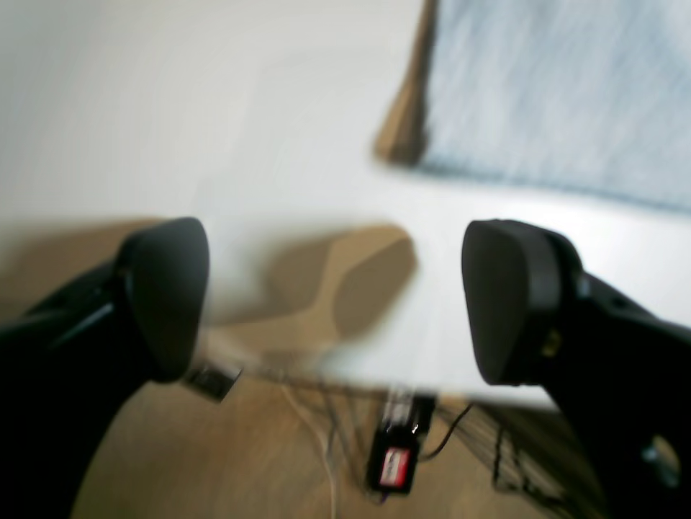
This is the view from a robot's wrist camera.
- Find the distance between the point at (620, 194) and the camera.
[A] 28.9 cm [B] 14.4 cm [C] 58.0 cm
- [B]
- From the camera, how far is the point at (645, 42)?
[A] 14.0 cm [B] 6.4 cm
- [A]
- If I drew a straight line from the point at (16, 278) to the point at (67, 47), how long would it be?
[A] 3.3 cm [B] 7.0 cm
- [B]
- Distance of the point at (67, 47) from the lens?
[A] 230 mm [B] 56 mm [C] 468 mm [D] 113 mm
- [D]
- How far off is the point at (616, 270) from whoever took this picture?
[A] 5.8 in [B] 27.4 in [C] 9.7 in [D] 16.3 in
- [A]
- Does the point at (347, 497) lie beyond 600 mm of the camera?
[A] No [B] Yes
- [B]
